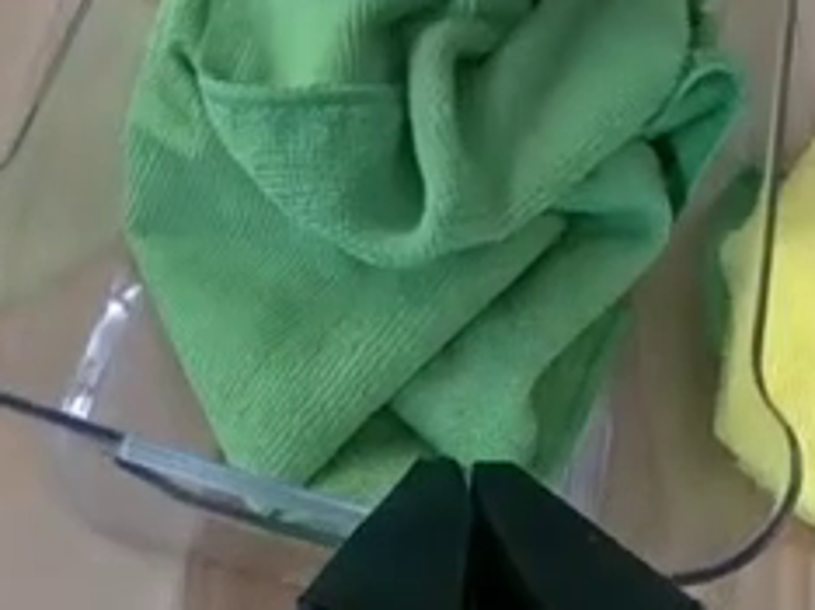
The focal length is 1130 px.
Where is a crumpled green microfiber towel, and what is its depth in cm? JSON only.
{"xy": [416, 210], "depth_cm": 26.7}
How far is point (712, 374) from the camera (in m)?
0.329
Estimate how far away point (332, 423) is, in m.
0.278
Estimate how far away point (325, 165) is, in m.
0.264
